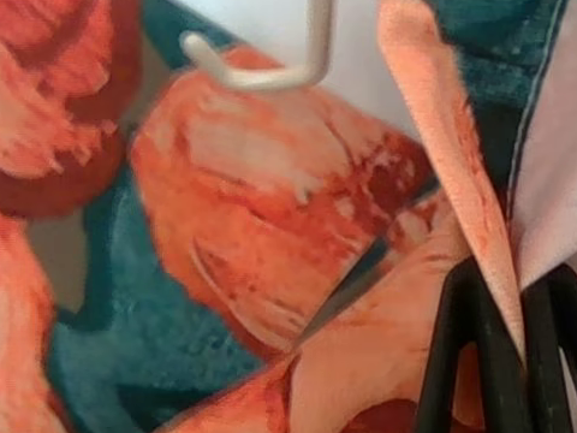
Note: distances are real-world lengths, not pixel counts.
The direct distance between the point at (15, 165) and the point at (501, 49) works out to 0.09 m.
Between the point at (214, 245) and the point at (35, 417), the distance is 0.05 m.
From the look of it, the point at (67, 107) is 0.16 m from the camera.
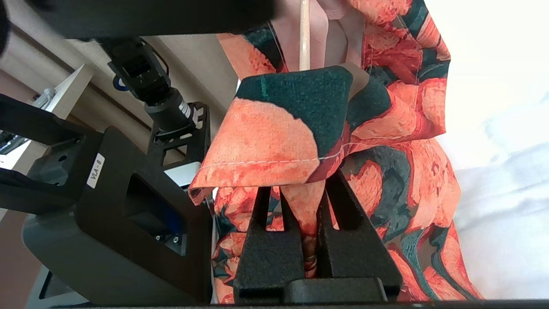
The direct distance between the point at (110, 105) and the point at (508, 241) works out to 1.55 m.
Between the point at (472, 205) and the point at (95, 88), the distance is 1.51 m.
From the look of it, the point at (130, 195) is 0.39 m from the camera.
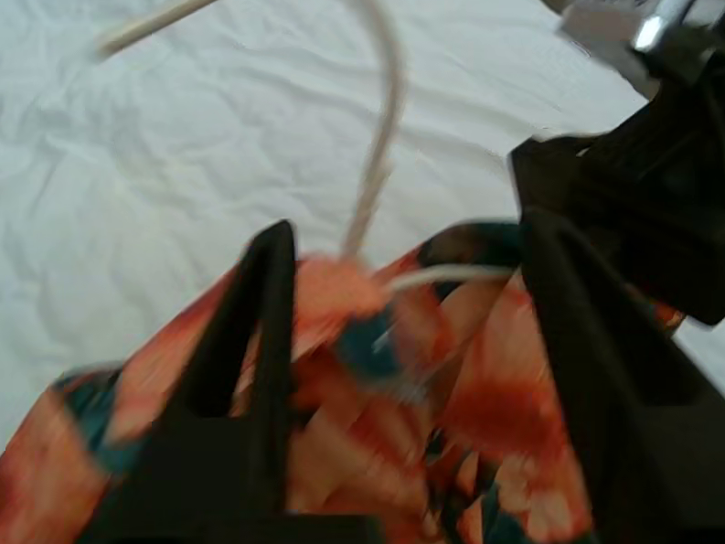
The direct distance between the point at (475, 99) and the point at (61, 123) works out to 0.43 m.
Between the point at (197, 274) and the point at (261, 162), the distance is 0.13 m.
From the look of it, the point at (197, 274) is 0.52 m from the camera.
